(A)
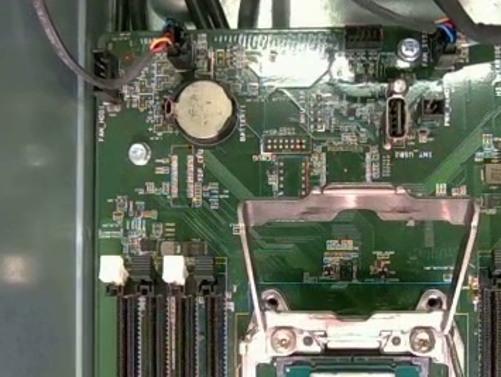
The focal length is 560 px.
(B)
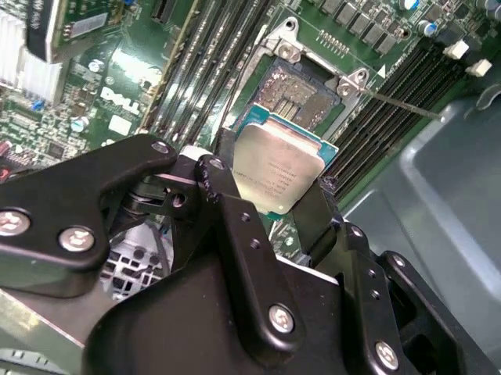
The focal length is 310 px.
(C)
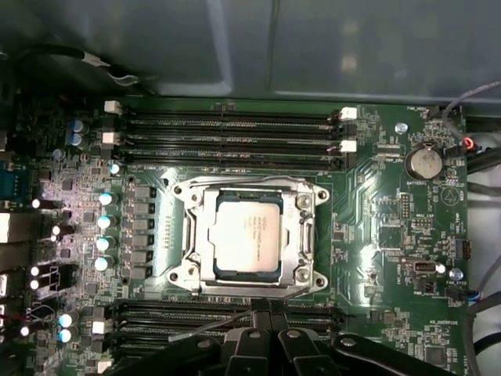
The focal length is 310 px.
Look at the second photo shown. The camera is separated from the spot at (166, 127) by 8.5 inches.
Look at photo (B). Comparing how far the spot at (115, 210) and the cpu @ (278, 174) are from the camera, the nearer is the spot at (115, 210).
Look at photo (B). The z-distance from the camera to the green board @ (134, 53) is 7.6 inches.
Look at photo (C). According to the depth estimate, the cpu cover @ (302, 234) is 7.7 inches from the camera.
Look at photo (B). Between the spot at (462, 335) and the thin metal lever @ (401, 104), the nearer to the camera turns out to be the spot at (462, 335).
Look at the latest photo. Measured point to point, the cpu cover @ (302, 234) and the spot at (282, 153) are 2.1 inches apart.
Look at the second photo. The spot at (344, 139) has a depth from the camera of 8.7 inches.
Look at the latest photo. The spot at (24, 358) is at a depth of 7.8 inches.
